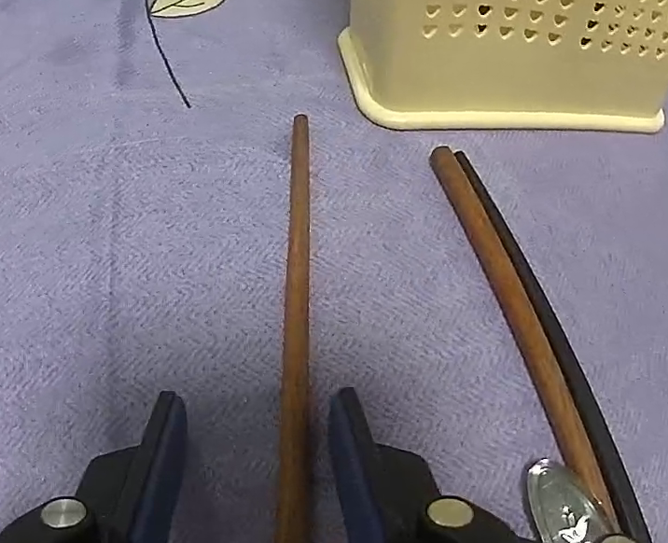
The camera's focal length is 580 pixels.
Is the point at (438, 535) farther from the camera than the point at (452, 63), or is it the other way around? the point at (452, 63)
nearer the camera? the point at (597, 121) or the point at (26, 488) the point at (26, 488)
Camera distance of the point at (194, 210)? 16.0 cm
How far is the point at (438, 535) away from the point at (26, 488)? 9.2 cm
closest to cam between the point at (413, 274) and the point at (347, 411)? the point at (347, 411)
